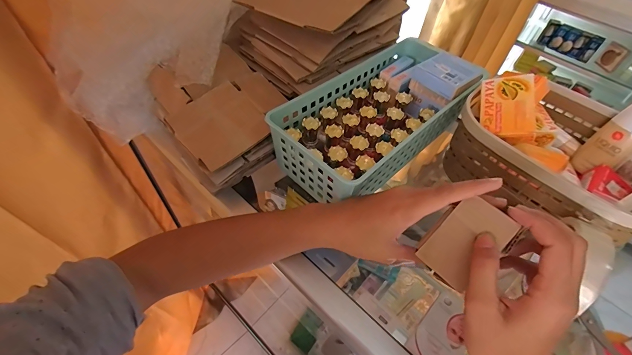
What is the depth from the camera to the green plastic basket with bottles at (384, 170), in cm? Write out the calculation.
Edges: (293, 180), (478, 80)
True size parallel to the image plane ≈ 28.0 cm
Size in pixels = √((478 − 293)² + (180 − 80)²) = 210 px
Focal length ≈ 310 px
Distance from the camera = focal length × true size ÷ size in pixels = 310 × 28.0 ÷ 210 = 41.3 cm
